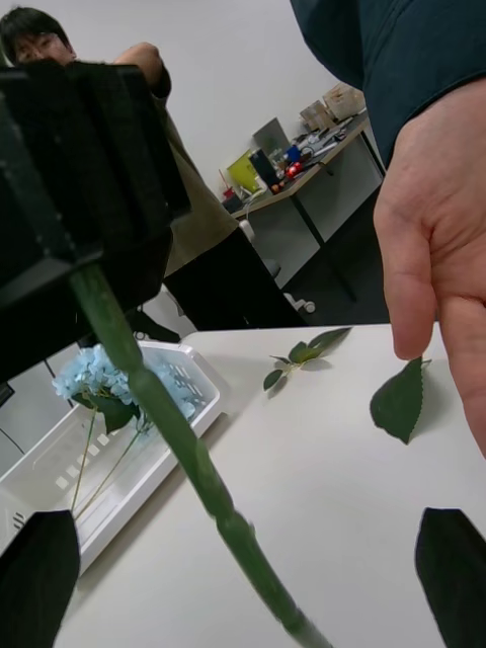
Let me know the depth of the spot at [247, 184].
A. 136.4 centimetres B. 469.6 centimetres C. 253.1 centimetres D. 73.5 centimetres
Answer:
C
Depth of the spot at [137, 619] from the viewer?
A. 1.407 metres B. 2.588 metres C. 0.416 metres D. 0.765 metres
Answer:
C
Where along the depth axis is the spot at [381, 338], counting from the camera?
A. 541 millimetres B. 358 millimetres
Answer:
A
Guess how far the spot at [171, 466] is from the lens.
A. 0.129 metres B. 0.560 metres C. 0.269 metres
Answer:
B
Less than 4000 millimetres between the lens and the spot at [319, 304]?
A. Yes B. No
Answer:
A
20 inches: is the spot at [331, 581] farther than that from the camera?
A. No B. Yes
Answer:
A
